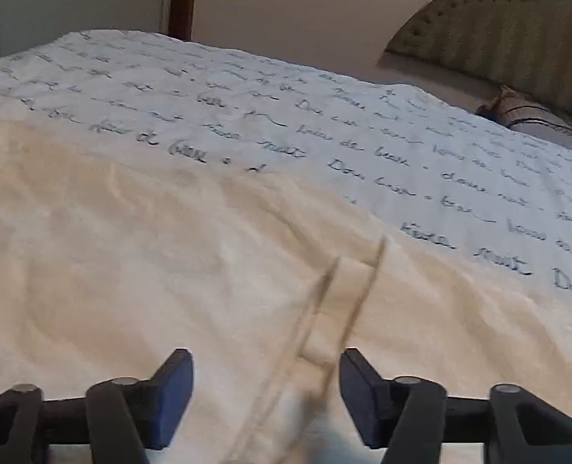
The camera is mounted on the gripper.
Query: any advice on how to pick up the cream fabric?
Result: Pinch a raised fold and lift it slowly so it doesn't slip.
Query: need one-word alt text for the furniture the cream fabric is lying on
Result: Bed
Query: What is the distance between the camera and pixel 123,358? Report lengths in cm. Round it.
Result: Depth: 18 centimeters.
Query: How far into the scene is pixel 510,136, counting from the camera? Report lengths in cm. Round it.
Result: Its depth is about 63 centimeters.
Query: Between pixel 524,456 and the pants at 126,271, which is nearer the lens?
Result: Pixel 524,456 is closer to the camera.
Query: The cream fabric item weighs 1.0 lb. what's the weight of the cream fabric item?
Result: 1.0 lb
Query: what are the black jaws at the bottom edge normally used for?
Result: gripping and picking things up
